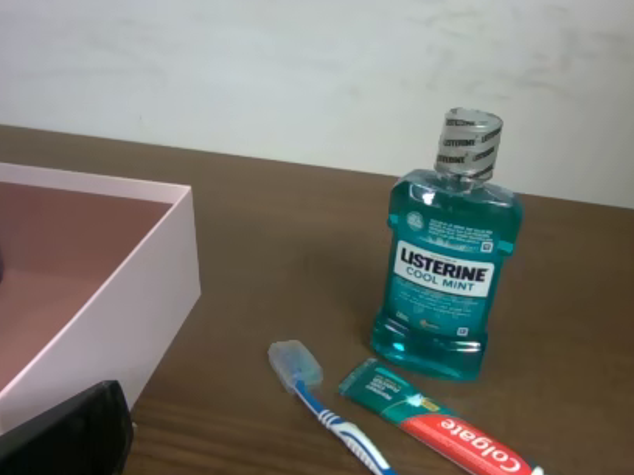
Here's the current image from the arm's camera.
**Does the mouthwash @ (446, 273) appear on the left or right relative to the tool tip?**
Should be right.

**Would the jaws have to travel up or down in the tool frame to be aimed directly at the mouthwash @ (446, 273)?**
It's down.

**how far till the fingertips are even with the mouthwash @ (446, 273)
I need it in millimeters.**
Looks like 186 mm.

